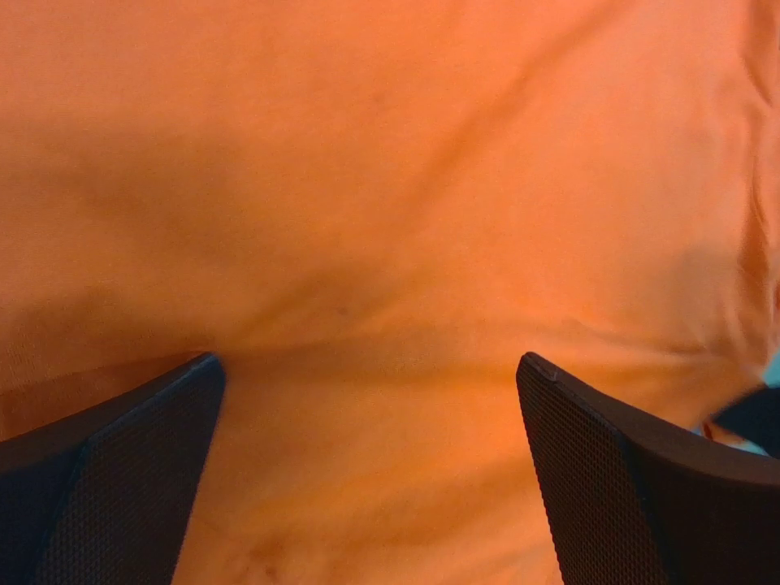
Input: Relative to the gripper, how far over to the left or right is the orange cloth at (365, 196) in cm?
Output: Left 0.2 cm.
